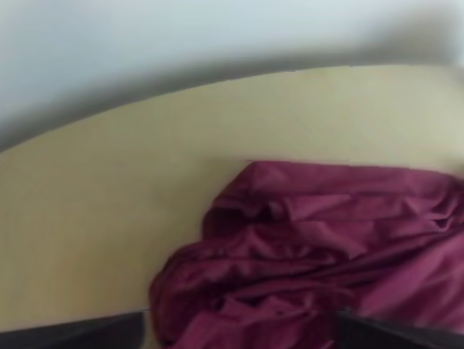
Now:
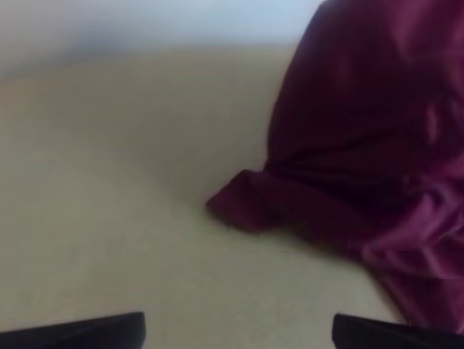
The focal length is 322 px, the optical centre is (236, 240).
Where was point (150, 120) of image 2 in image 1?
[106, 213]
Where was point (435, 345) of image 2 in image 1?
on the gripper
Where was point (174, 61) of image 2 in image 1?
[119, 124]
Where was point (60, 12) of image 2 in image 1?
out of view
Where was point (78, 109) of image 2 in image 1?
[36, 205]
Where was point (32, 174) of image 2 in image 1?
[13, 287]
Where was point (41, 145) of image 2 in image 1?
[12, 252]
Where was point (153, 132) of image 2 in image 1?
[111, 228]
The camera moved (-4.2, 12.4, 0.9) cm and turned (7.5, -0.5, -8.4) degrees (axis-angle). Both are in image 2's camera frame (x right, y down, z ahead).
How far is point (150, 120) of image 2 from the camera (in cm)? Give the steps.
Same point in image 1: (106, 213)
Lens distortion: too large to triangulate
Estimated depth ~ 32.6 cm
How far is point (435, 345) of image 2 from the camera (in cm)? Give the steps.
Same point in image 1: it moves with the camera, so can't triangulate
Estimated depth ~ 5.9 cm
